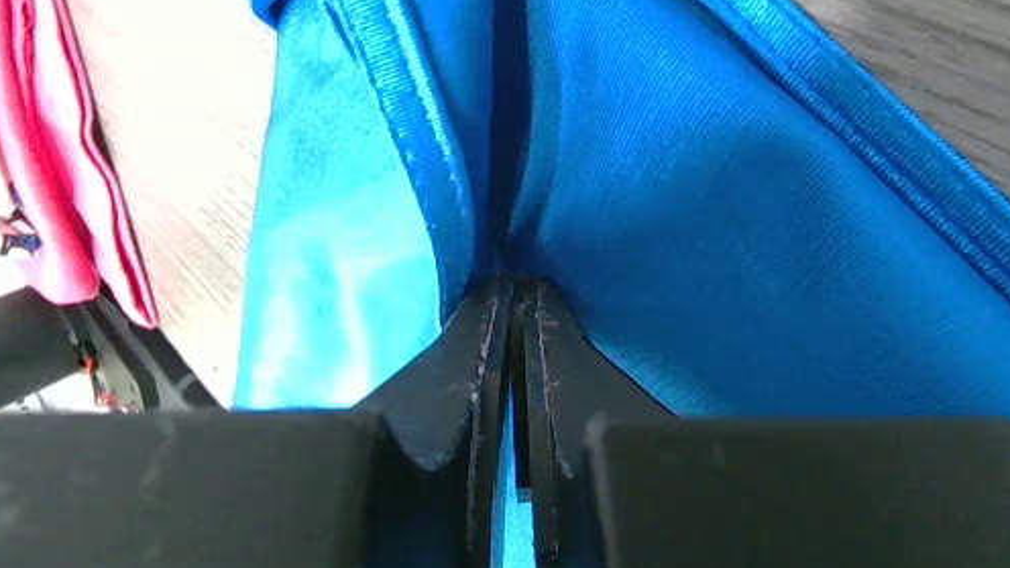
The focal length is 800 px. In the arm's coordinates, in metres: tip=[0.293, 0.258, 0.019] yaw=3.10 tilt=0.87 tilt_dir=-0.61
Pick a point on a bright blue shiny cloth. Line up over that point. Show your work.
Bright blue shiny cloth: pixel (540, 76)
Where the gripper would land: (544, 285)
Error right in the picture ≈ 0.009 m
Error up in the picture ≈ 0.045 m
Picture right, in the arm's axes = (cos(yaw), sin(yaw)) = (cos(3.10), sin(3.10)) = (-0.999, 0.042)
Picture up, in the arm's axes = (-sin(yaw), cos(yaw)) = (-0.042, -0.999)
Move = error right × picture right + error up × picture up = 0.009 × (-0.999, 0.042) + 0.045 × (-0.042, -0.999) = (-0.011, -0.045) m
Goal = tip + move = (0.293, 0.258) + (-0.011, -0.045) = (0.282, 0.213) m
Length of the move = √((-0.011)² + (-0.045)²) = 0.046 m
Lined up to begin with (within 0.02 m)? 0.046 ≥ 0.02, so no
